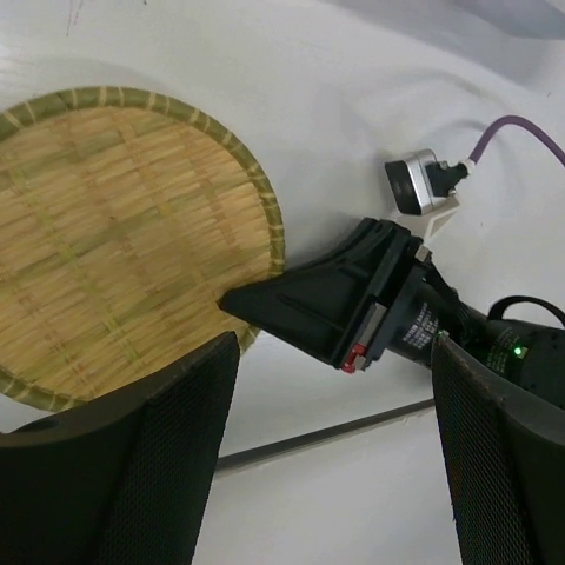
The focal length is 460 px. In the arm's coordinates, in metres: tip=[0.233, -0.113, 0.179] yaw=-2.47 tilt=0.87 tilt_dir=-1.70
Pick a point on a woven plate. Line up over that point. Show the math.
Woven plate: pixel (124, 208)
Going straight down, the gripper lands at: (160, 248)
Gap right in the image ≈ -0.016 m
Gap up in the image ≈ 0.024 m
Image right, in the arm's axes = (cos(yaw), sin(yaw)) = (cos(-2.47), sin(-2.47)) = (-0.783, -0.622)
Image up, in the arm's axes = (-sin(yaw), cos(yaw)) = (0.622, -0.783)
Move = gap right · image right + gap up · image up = -0.016 · (-0.783, -0.622) + 0.024 · (0.622, -0.783) = (0.027, -0.009) m
New position = tip + move = (0.233, -0.113) + (0.027, -0.009) = (0.260, -0.122) m
Length of the move = √(0.027² + (-0.009)²) = 0.028 m
Lined up before the move (within 0.02 m)? 0.028 ≥ 0.02, so no
